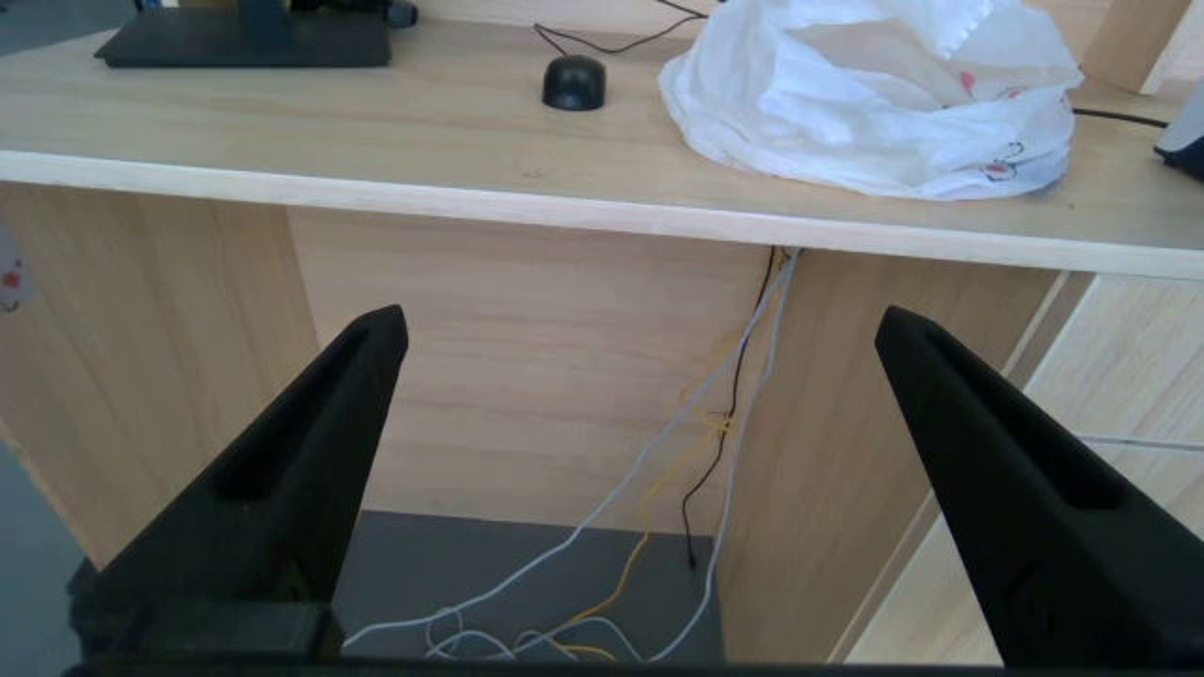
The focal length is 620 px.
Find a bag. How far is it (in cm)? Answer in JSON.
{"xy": [892, 125], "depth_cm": 32.1}
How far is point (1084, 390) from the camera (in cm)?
44.2
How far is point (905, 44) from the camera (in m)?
0.506
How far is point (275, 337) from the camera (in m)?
0.898
